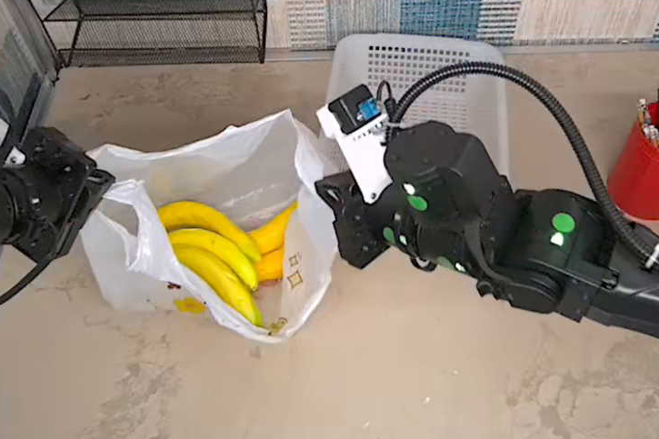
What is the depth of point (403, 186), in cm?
48.7
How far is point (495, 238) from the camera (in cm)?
49.8
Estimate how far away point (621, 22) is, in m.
1.243
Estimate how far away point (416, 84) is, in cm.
55.2
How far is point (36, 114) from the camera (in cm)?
122.0
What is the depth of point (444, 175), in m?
0.472
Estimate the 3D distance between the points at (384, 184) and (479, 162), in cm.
13.2
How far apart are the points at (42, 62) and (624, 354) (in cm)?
104.7
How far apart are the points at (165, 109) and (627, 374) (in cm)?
80.5
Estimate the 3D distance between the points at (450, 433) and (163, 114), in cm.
66.9
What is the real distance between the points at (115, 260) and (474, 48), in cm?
64.9
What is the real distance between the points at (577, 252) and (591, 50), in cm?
86.4
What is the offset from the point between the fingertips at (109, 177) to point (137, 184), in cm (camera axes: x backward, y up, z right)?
0.3, -0.7, 2.8
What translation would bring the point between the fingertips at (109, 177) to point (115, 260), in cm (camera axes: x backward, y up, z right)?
-2.3, -8.5, -0.2
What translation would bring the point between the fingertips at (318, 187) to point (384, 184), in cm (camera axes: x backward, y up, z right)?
8.1, 1.1, 6.1
